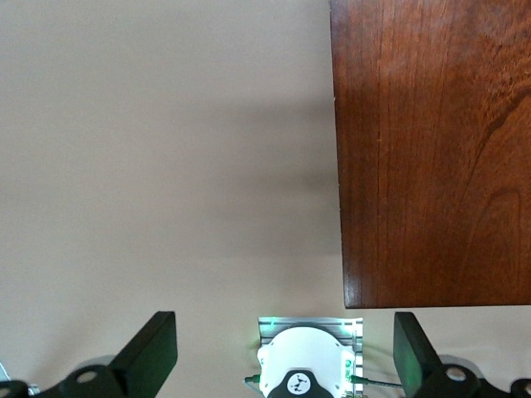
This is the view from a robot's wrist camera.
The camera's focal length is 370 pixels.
Prompt: How far must the end effector move forward until its tips are level with the box at (469,128) in centimeters? A rough figure will do.
Response: 15

Prompt: Lining up with the box at (469,128) — what's the left/right and up/down move for the gripper in centimeters? A rough figure will do. Positive means left and down.
Response: (-14, -9)

